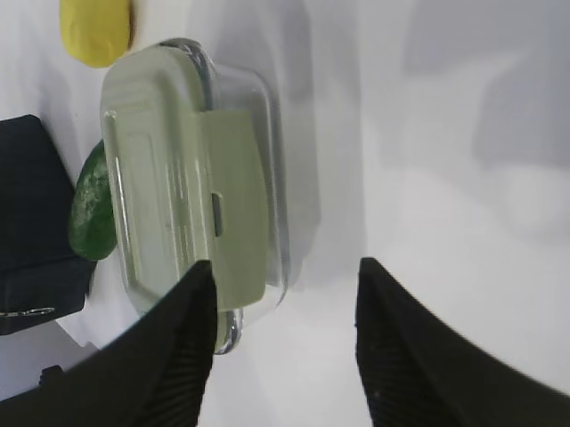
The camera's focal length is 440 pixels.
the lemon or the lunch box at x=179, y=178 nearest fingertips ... the lunch box
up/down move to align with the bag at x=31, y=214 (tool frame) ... 12.5 cm down
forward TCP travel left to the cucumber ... 21.8 cm
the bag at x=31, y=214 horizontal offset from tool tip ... 24.7 cm left
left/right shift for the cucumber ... 14.7 cm left
